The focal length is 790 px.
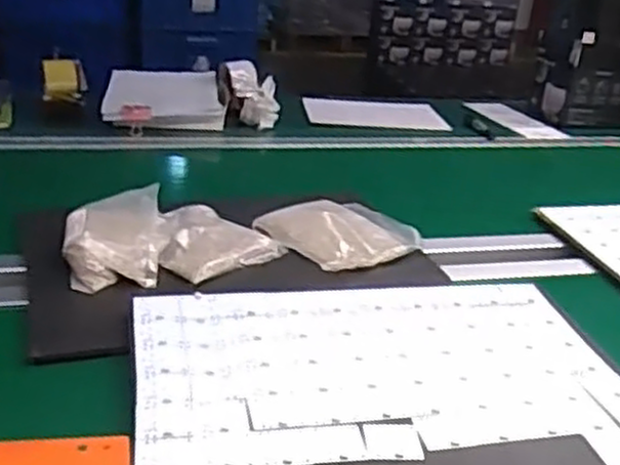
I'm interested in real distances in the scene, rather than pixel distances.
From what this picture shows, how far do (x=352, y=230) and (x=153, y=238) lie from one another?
25.5 centimetres

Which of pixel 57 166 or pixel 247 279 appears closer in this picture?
pixel 247 279

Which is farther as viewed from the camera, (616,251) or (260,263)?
(616,251)

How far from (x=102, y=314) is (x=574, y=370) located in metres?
0.49

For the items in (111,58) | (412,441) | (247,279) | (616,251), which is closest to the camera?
(412,441)

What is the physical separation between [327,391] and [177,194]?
2.802ft

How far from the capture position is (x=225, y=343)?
2.554ft

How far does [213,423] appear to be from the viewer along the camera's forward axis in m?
0.67

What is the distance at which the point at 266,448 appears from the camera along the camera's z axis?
25.71 inches

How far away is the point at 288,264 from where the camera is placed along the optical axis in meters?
0.95

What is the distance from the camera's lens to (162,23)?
2.46 meters

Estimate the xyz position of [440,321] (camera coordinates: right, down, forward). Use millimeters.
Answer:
(141, 96, 848)

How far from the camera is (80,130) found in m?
1.40

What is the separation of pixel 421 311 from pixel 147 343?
294 mm

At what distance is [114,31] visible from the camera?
2506mm

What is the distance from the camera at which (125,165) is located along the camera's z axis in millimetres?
1445

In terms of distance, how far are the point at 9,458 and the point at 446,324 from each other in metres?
0.46

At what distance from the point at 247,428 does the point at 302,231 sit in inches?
15.05

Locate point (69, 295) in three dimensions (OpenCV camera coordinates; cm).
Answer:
(-26.1, 6.8, 86.4)

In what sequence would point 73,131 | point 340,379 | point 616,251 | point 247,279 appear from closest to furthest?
1. point 340,379
2. point 247,279
3. point 616,251
4. point 73,131

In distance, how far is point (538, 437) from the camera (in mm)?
688

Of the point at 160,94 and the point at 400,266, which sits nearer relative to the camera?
the point at 400,266

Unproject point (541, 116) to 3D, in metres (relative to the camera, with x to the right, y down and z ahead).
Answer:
(0.509, -0.256, 1.715)
